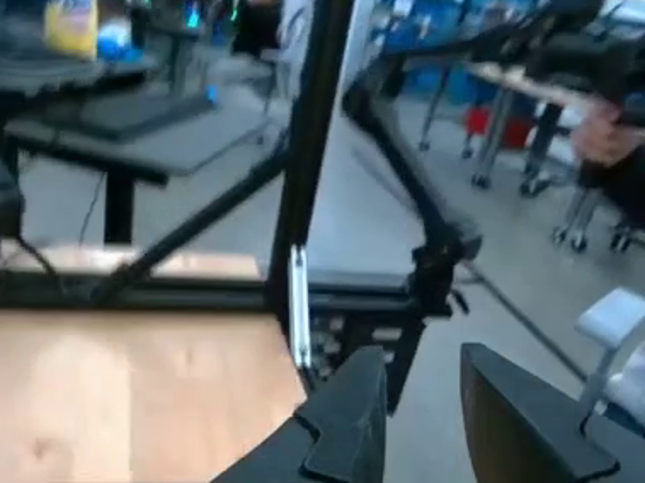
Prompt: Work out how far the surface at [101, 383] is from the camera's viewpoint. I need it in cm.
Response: 58.7 cm, roughly.

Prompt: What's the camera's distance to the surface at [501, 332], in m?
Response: Roughly 2.725 m.

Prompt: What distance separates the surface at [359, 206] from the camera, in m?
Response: Estimated at 4.039 m.

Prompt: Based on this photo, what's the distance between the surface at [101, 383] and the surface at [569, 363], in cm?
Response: 252.0 cm

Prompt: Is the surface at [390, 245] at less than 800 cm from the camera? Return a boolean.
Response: true

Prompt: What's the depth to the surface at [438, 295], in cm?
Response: It's roughly 85.1 cm from the lens.

